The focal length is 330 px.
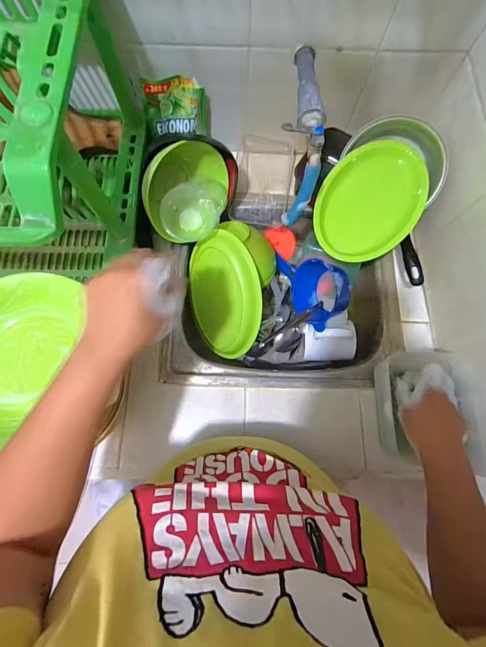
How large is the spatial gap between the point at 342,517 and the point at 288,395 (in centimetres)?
26.6

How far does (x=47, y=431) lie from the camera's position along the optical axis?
29.3 cm

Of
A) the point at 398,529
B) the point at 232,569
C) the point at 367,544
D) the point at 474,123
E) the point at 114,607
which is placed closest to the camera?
the point at 114,607

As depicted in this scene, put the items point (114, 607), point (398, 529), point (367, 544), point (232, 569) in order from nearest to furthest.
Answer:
point (114, 607), point (232, 569), point (367, 544), point (398, 529)

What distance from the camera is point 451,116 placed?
517 mm

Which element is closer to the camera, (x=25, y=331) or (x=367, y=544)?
(x=367, y=544)

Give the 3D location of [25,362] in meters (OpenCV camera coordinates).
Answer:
(-0.288, 0.050, 0.448)

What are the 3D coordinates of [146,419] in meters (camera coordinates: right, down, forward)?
(-0.160, 0.156, 0.561)

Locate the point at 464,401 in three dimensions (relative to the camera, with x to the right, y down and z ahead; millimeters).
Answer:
(349, 121, 522)

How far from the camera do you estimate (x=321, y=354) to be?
617 millimetres

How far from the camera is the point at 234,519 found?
0.973 feet

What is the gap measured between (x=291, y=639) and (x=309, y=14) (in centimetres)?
65.1

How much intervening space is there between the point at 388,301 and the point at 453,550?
37.9cm

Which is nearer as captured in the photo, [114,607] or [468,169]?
[114,607]

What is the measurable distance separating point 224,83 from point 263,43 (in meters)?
0.168

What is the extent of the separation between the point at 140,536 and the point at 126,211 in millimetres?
452

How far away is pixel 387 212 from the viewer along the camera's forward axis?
1.722 feet

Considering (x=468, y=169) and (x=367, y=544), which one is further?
(x=468, y=169)

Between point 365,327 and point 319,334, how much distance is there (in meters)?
0.147

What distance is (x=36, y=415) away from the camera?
0.982ft

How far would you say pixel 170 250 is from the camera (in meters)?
0.629

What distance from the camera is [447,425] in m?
0.439

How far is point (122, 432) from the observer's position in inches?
21.88
